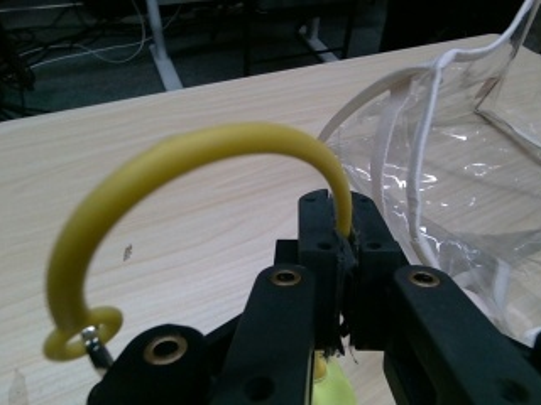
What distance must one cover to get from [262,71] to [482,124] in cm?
138.7

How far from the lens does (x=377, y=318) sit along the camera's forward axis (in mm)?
82

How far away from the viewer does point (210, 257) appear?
0.31 meters

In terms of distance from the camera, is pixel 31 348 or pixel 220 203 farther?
pixel 220 203

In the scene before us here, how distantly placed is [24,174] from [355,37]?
1974 mm

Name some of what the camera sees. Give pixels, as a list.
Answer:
- yellow loop handle [178,159]

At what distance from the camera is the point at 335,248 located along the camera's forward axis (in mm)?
83

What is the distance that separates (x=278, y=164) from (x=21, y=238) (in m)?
0.24

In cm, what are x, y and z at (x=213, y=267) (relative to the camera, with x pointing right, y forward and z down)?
(-4.6, 30.6, 5.3)

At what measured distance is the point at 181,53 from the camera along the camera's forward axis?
1.81 metres

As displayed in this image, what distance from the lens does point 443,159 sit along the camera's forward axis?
0.40 m

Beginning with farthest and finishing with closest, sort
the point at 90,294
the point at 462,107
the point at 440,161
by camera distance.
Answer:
the point at 462,107, the point at 440,161, the point at 90,294

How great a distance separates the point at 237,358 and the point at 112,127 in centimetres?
41.7

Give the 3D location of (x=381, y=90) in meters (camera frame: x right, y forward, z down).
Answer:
(0.083, 0.268, -0.084)

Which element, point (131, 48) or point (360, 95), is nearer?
point (360, 95)

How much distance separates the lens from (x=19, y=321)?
0.27 metres

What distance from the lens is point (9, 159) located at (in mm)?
383

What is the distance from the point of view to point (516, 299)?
29.1cm
